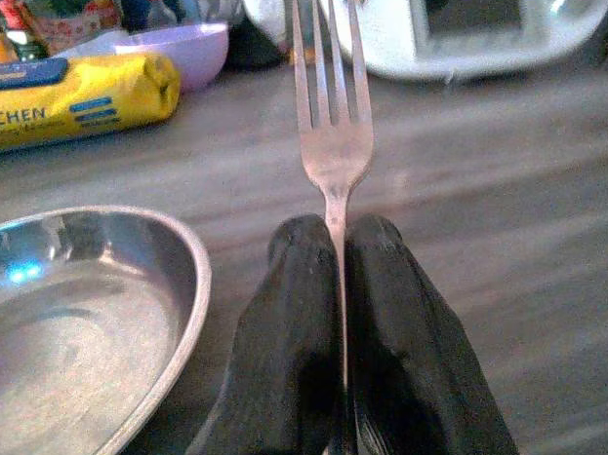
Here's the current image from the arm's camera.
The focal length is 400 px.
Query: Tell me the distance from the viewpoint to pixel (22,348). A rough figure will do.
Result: 16 cm
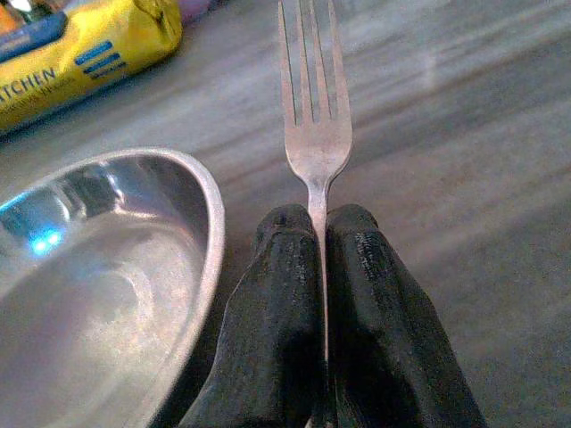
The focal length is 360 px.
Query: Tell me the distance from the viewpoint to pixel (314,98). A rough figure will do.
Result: 14 cm
